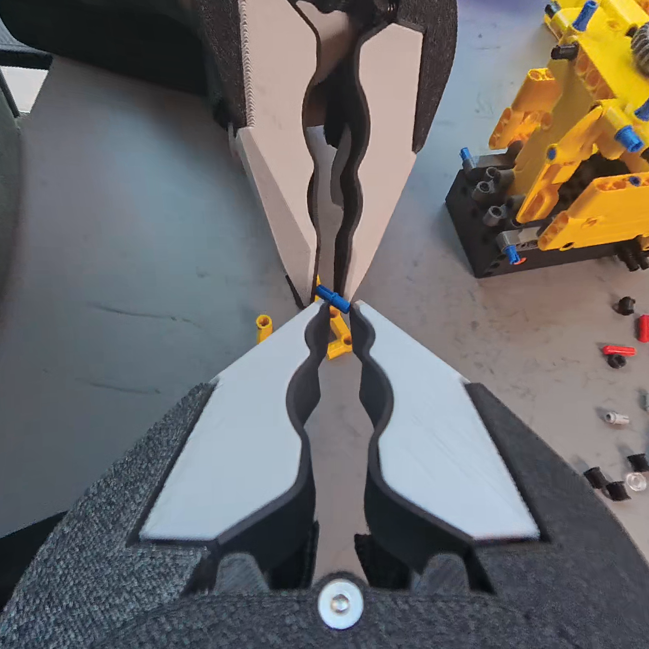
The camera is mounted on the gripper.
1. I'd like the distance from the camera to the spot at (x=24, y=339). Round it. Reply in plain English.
The camera is separated from the spot at (x=24, y=339) by 0.19m.
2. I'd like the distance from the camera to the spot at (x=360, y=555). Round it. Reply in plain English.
The camera is separated from the spot at (x=360, y=555) by 0.16m.
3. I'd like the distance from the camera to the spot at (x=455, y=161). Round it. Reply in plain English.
The camera is separated from the spot at (x=455, y=161) by 0.26m.
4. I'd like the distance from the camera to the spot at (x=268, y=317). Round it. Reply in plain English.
The camera is separated from the spot at (x=268, y=317) by 0.20m.
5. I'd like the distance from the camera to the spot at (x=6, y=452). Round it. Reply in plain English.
The camera is separated from the spot at (x=6, y=452) by 0.17m.
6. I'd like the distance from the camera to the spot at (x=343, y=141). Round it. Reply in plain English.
The camera is separated from the spot at (x=343, y=141) by 0.17m.
